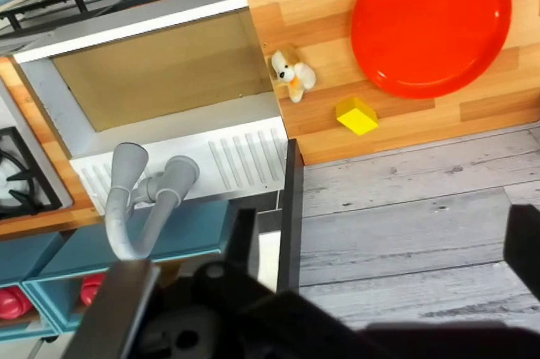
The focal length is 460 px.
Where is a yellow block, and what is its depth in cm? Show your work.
Position in the image: (357, 115)
Opposite edges: (339, 102), (373, 129)
Span in pixels = sqrt((373 - 339)^2 + (129 - 102)^2) = 43 px
Physical span: about 5.6 cm
Depth = focal length * physical span / span in pixels = 460 * 5.6 / 43 = 59.9 cm
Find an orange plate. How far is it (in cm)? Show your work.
Position in the image: (430, 19)
Opposite edges: (350, 23), (510, 23)
Span in pixels = 510 - 350 = 160 px
Physical span: about 18.1 cm
Depth = focal length * physical span / span in pixels = 460 * 18.1 / 160 = 52.0 cm
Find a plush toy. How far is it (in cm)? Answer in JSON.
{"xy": [293, 73], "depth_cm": 53.9}
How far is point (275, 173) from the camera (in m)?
0.652
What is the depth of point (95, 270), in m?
0.678
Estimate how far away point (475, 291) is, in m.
0.410
